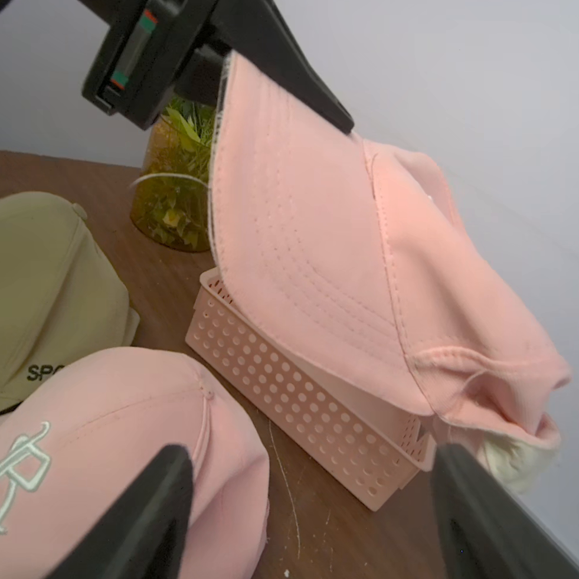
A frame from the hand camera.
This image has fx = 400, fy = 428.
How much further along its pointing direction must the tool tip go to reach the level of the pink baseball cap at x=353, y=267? Approx. 7.8 cm
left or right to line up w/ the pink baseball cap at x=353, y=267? Right
